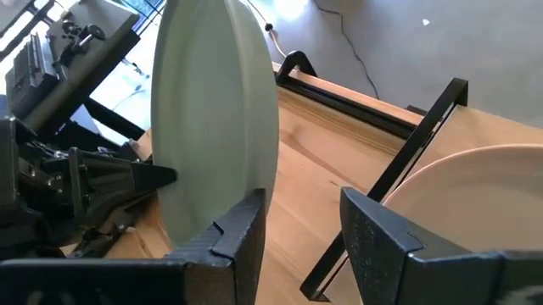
(1) I'm trying to aim at the plate located at (214, 93) — tell me the sideways and up/down shift.
[1] left 0.05 m, down 0.03 m
[2] left 0.05 m, up 0.03 m
[3] right 0.05 m, down 0.03 m
[4] right 0.05 m, up 0.03 m
Solution: 2
(2) Teleop check — nudging the hand 0.18 m forward, would it still be short of the plate located at (214, 93)?
[1] Yes
[2] No
Solution: 2
